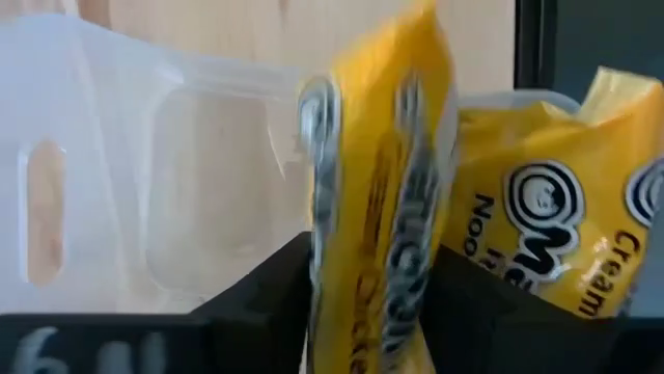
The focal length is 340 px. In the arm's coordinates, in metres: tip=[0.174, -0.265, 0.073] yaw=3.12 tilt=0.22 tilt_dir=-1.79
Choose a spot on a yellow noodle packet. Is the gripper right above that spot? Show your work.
Yellow noodle packet: pixel (379, 187)
Going straight down, the gripper lands at: (365, 248)
Gap right in the image ≈ -0.003 m
Gap up in the image ≈ 0.025 m
Image right, in the arm's axes = (cos(yaw), sin(yaw)) = (cos(3.12), sin(3.12)) = (-1.000, 0.022)
Image up, in the arm's axes = (-sin(yaw), cos(yaw)) = (-0.022, -1.000)
Move = gap right * image right + gap up * image up = -0.003 * (-1.000, 0.022) + 0.025 * (-0.022, -1.000) = (0.002, -0.025) m
Target = tip + move = (0.174, -0.265) + (0.002, -0.025) = (0.176, -0.290) m
Length of the move = sqrt(0.002^2 + (-0.025)^2) = 0.025 m
Lined up (within 0.02 m)? 0.025 >= 0.02, so no
